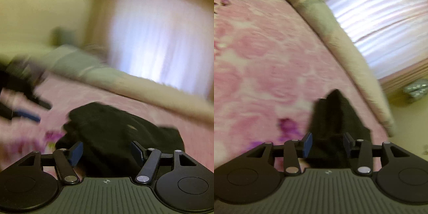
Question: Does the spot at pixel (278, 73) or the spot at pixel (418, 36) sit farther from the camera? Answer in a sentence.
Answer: The spot at pixel (418, 36) is further.

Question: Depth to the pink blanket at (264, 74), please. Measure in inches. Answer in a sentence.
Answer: It's 8.9 inches away.

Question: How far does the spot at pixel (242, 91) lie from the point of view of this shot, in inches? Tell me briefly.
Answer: 6.8 inches from the camera.

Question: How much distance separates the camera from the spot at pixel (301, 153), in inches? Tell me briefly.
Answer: Close to 3.6 inches.

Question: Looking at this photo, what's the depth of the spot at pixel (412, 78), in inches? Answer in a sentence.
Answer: Its depth is about 69.4 inches.

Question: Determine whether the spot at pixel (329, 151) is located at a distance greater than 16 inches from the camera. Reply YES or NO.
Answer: NO

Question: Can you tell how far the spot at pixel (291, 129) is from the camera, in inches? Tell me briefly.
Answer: Roughly 9.2 inches.

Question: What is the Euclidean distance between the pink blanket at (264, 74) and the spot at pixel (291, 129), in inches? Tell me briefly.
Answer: approx 4.8 inches

